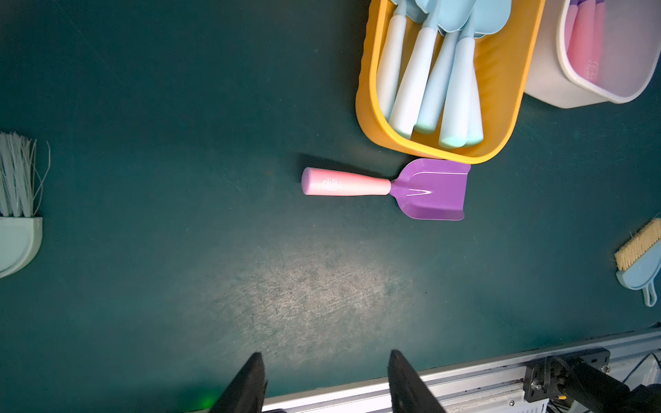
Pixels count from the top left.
**Question:** Looking through the wrist camera, do I go up or down to face the pink handle at (320,181) head-on? Tell me briefly.
**Answer:** Direction: up.

**Question:** whats the distance gripper tips -> the purple shovel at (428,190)
Answer in a sentence.
**Answer:** I'd put it at 9.4 in.

**Question:** How far forward of the tool tip is the pink handle at (320,181), along the tool axis? Tell me briefly.
**Answer:** Something like 6.1 in.

